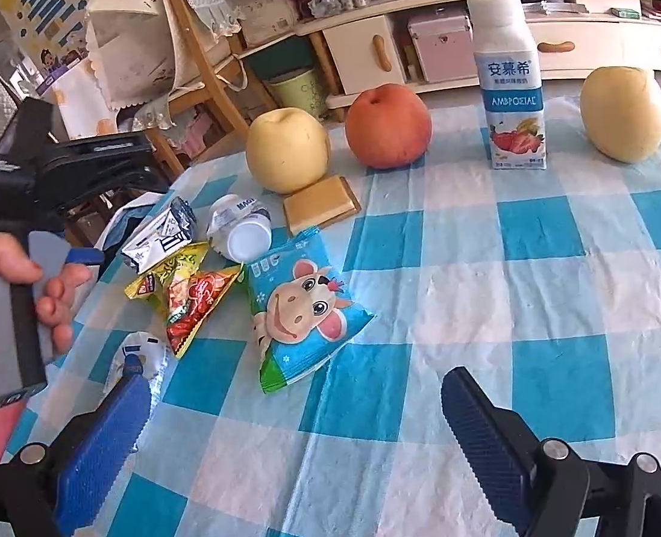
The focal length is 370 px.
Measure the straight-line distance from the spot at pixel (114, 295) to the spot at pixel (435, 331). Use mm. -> approximately 322 mm
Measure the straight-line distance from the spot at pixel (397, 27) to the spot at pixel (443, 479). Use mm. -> approximately 1370 mm
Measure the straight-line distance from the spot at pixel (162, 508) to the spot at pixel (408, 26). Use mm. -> approximately 1342 mm
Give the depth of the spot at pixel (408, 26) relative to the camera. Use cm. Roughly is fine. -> approximately 104 cm
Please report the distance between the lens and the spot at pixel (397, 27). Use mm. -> approximately 1108 mm
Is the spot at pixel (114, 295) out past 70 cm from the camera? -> no
